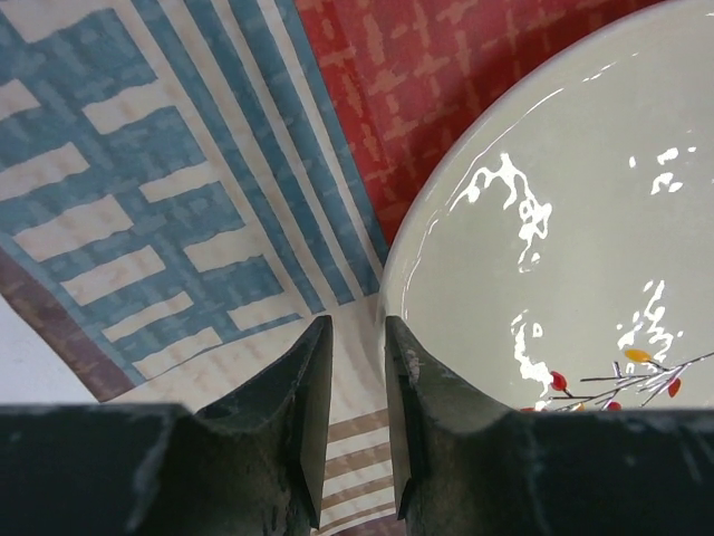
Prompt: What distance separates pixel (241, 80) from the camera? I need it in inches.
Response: Somewhere near 4.7 inches.

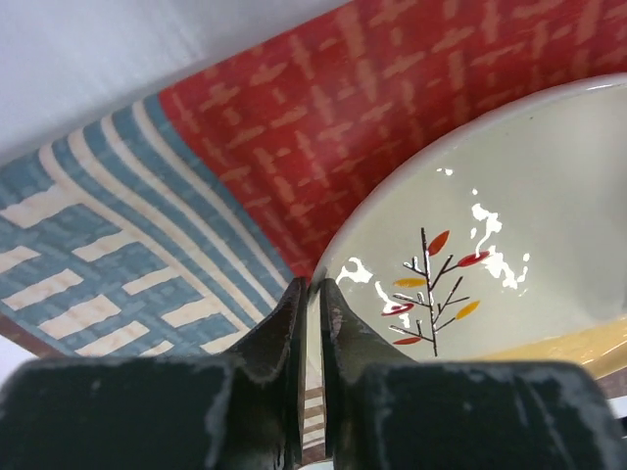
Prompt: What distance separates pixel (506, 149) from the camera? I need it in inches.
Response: Somewhere near 5.0 inches.

